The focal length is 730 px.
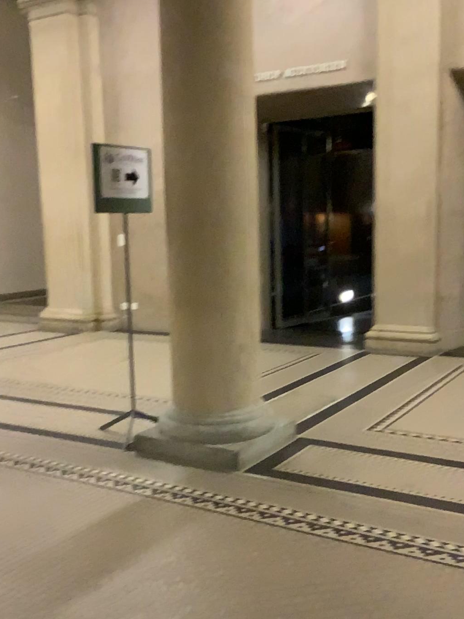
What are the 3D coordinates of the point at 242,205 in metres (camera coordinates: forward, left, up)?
(4.02, -0.06, 0.58)

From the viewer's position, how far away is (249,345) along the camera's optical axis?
412 cm

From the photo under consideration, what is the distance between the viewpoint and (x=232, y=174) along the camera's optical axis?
3.98m

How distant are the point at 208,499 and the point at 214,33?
2.40 metres

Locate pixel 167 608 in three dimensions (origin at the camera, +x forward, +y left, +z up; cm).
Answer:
(249, 22, -103)

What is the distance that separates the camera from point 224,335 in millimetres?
4089

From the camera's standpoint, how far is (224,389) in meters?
4.15

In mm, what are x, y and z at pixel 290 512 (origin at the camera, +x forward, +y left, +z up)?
(3290, -263, -919)

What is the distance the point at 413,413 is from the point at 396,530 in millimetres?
1758

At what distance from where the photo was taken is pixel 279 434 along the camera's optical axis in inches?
169

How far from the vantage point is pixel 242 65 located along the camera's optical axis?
155 inches

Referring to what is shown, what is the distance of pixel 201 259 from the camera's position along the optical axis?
402 cm

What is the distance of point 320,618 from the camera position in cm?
241

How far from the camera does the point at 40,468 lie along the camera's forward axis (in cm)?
395
